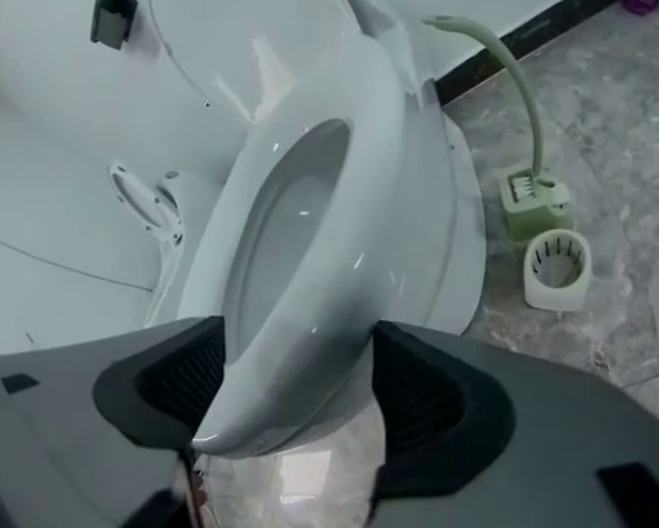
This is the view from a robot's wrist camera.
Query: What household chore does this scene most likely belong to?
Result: cleaning a toilet
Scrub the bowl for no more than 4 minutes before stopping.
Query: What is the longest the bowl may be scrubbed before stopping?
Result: 4 minutes
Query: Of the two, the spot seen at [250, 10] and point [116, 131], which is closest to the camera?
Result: the spot seen at [250, 10]
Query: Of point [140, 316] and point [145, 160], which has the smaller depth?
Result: point [145, 160]
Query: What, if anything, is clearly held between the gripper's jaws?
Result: Nothing is clearly held between the jaws.
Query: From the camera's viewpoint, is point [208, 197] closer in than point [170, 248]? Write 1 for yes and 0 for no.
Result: 1
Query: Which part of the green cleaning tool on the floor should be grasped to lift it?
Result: handle
